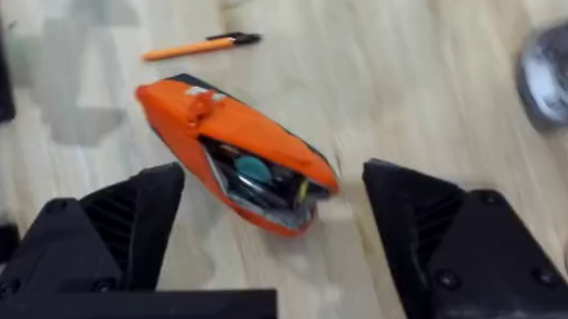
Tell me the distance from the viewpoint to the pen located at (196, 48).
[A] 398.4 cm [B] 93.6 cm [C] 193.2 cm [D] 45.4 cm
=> [D] 45.4 cm
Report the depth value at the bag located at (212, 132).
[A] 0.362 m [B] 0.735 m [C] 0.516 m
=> [A] 0.362 m
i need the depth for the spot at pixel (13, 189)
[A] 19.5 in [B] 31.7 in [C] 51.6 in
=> [A] 19.5 in
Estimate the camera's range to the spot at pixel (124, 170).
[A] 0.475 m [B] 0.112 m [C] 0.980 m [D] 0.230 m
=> [A] 0.475 m
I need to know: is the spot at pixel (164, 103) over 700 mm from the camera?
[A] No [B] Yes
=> [A] No
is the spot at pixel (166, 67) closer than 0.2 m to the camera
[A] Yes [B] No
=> [B] No
